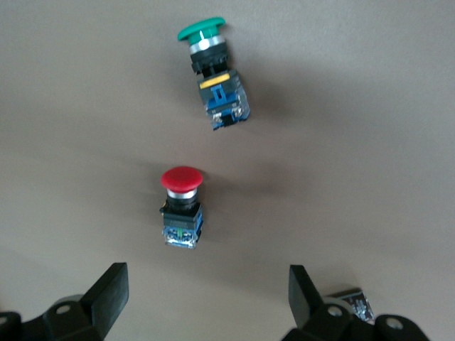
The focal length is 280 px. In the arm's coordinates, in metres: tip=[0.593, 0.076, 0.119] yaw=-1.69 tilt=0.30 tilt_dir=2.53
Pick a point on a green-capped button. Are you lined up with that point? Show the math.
Green-capped button: pixel (206, 28)
Spot straight below the gripper: (235, 185)
Gap right in the picture: about -0.017 m
Gap up in the picture: about 0.138 m
Picture right, in the arm's axes = (cos(yaw), sin(yaw)) = (cos(-1.69), sin(-1.69)) = (-0.119, -0.993)
Picture up, in the arm's axes = (-sin(yaw), cos(yaw)) = (0.993, -0.119)
Move = gap right * picture right + gap up * picture up = -0.017 * (-0.119, -0.993) + 0.138 * (0.993, -0.119) = (0.139, 0.000) m
New position = tip + move = (0.593, 0.076) + (0.139, 0.000) = (0.732, 0.076) m
Distance to move = sqrt(0.139^2 + 0.000^2) = 0.139 m
Lined up (within 0.02 m)? 0.139 >= 0.02, so no
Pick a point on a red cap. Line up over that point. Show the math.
Red cap: pixel (179, 179)
Spot straight below the gripper: (235, 185)
Gap right in the picture: about -0.049 m
Gap up in the picture: about 0.015 m
Picture right, in the arm's axes = (cos(yaw), sin(yaw)) = (cos(-1.69), sin(-1.69)) = (-0.119, -0.993)
Picture up, in the arm's axes = (-sin(yaw), cos(yaw)) = (0.993, -0.119)
Move = gap right * picture right + gap up * picture up = -0.049 * (-0.119, -0.993) + 0.015 * (0.993, -0.119) = (0.021, 0.047) m
New position = tip + move = (0.593, 0.076) + (0.021, 0.047) = (0.614, 0.123) m
Distance to move = sqrt(0.021^2 + 0.047^2) = 0.051 m
Lined up before moving (within 0.02 m)? 0.051 >= 0.02, so no
